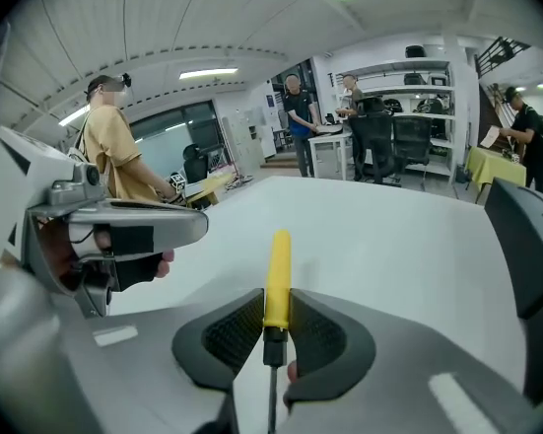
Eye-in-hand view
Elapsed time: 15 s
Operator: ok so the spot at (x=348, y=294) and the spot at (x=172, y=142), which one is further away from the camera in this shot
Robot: the spot at (x=172, y=142)
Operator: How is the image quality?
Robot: The image is brightly lit but a bit soft, with wide-angle distortion and dark corners.
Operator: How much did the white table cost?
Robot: Can't tell from the photo.
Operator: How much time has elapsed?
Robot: 15 seconds have elapsed.
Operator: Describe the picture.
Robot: A gripper holds a yellow-handled tool over a white table, with several people standing around a bright room with shelves and chairs.
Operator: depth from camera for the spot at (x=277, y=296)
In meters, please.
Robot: 0.10 metres
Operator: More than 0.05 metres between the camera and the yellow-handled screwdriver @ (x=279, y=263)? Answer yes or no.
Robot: yes
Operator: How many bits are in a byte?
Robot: Eight bits.
